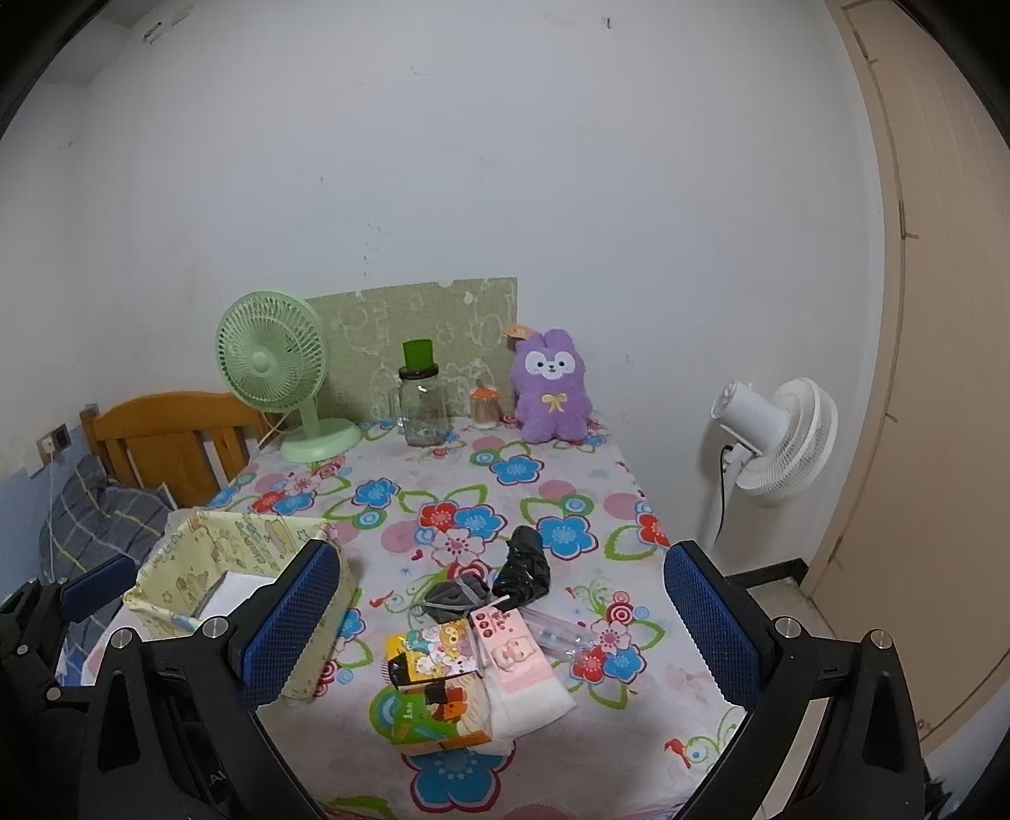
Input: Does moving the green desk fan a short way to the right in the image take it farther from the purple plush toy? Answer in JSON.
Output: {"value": "no"}
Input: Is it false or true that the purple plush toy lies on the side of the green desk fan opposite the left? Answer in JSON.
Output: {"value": "true"}
